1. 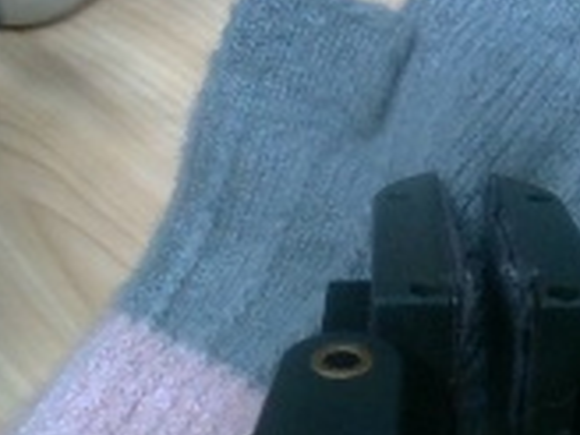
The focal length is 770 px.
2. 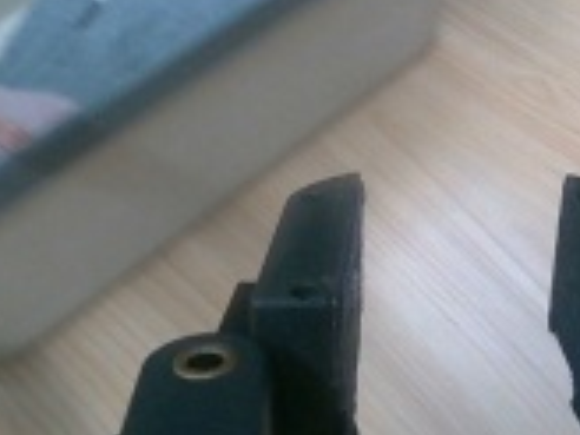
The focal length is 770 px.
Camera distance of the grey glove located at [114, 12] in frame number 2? Close to 35.3 cm.
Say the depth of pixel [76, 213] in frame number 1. Looks like 25.7 cm.
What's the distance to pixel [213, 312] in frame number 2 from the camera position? 28.9 cm or so.
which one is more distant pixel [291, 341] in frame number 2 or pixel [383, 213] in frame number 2 Pixel [383, 213] in frame number 2 is farther.
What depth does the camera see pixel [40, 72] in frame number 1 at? Roughly 29.1 cm.
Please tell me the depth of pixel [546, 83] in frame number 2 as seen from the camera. 31.8 cm from the camera.
